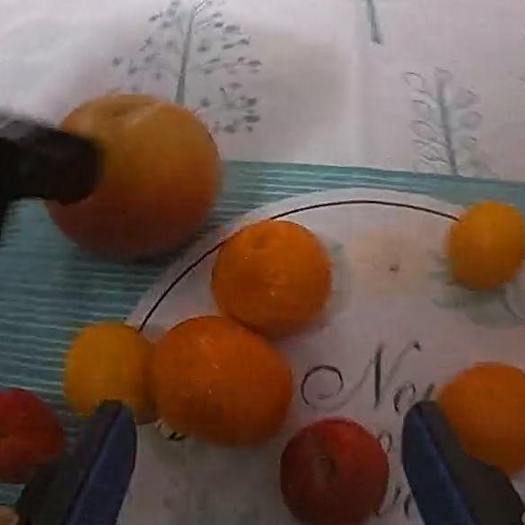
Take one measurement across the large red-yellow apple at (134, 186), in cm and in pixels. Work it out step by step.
True size ≈ 5.9 cm
Edge pixels: (122, 261), (150, 96)
Apparent size = √((150 − 122)² + (261 − 96)²) = 167 px
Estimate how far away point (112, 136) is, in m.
0.172
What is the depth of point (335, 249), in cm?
21.7
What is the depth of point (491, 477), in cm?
8.3
